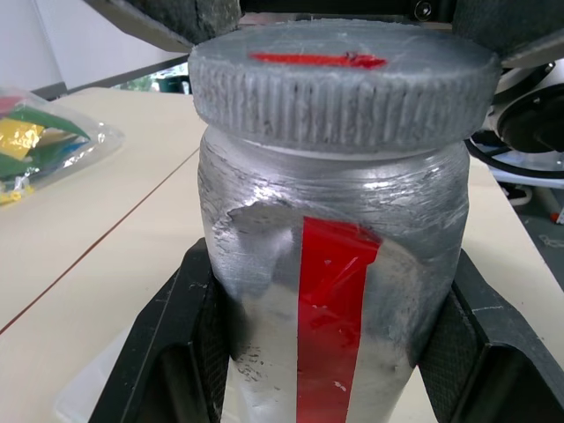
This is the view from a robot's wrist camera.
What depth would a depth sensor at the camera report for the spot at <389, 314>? approximately 0.061 meters
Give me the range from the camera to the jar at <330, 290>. approximately 0.058 meters
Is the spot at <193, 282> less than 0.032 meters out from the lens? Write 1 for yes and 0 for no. 0
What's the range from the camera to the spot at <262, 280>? approximately 0.062 meters
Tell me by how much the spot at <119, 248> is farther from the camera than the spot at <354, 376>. approximately 0.235 meters
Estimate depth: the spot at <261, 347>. approximately 0.070 meters
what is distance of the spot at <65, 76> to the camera approximately 0.729 meters
